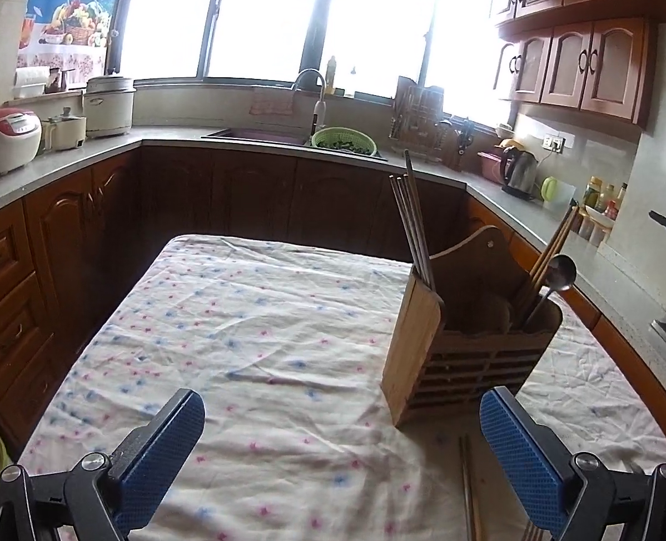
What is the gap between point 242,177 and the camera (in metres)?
1.351

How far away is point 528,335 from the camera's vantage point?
271 millimetres

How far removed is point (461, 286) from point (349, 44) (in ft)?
6.470

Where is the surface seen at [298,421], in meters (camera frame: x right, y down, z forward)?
(-0.032, 0.136, 0.290)

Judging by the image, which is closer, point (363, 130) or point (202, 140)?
point (202, 140)

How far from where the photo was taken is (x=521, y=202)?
1.284 meters

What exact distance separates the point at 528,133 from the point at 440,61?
0.692m

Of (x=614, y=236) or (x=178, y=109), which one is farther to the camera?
(x=178, y=109)

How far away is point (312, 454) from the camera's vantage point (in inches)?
10.10

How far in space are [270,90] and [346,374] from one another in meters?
1.754

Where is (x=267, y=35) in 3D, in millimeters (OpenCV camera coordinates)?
(-400, -1429, 1698)

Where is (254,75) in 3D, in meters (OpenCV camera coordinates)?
(-0.475, -1.192, 1.813)

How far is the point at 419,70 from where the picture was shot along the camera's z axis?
179.1 centimetres

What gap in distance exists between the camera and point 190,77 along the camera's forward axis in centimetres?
175.5

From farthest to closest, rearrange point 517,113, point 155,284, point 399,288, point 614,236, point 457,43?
point 517,113 → point 457,43 → point 614,236 → point 399,288 → point 155,284

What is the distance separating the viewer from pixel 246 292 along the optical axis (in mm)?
459

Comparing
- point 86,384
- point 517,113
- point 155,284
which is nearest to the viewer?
point 86,384

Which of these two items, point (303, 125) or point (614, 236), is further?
point (303, 125)

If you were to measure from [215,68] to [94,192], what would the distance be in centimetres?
124.7

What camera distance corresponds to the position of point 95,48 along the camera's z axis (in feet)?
4.592

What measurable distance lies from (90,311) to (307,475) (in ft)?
4.079

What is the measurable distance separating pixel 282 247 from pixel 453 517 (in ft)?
1.576

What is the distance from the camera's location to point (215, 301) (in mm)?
427
